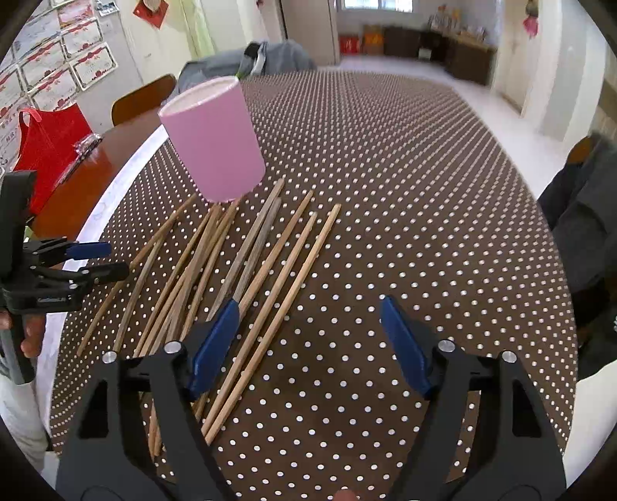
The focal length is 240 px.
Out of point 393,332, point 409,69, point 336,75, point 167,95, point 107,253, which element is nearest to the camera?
point 393,332

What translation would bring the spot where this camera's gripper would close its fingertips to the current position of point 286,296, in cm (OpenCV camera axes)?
(-1.7, 0.5, 3.9)

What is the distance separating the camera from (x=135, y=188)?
29.3 centimetres

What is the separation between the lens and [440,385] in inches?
2.14

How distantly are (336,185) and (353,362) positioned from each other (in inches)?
6.40

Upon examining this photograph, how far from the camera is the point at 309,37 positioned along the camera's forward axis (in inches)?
95.26

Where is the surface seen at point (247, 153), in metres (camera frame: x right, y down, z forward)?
(-0.056, -0.079, 0.208)

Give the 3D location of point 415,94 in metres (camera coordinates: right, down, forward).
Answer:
(0.204, -0.276, 0.363)

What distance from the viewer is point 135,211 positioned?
258 mm

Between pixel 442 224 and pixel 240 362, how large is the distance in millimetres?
199

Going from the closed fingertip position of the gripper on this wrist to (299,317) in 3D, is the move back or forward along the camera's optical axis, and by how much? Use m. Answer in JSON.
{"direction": "forward", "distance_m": 0.032}

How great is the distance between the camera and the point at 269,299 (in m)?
0.169

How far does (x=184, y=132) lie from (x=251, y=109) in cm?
25.4

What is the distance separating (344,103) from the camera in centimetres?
34.7

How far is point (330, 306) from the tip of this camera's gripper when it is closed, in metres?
0.039

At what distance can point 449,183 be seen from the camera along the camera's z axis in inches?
8.58

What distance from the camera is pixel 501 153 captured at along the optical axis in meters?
0.248

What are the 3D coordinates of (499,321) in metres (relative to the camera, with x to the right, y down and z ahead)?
(0.147, 0.064, 0.132)

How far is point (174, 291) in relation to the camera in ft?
0.596

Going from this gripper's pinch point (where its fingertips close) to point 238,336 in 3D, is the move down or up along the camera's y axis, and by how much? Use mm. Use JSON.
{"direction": "down", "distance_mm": 34}

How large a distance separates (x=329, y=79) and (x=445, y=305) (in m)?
0.486

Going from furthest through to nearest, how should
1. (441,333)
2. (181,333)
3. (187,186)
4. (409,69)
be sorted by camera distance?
(409,69) → (187,186) → (181,333) → (441,333)

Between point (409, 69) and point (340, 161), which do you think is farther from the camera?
point (409, 69)

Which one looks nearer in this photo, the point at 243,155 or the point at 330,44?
the point at 243,155

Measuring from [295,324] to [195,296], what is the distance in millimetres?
86

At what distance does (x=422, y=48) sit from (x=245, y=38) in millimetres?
3063

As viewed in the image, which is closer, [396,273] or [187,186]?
[396,273]
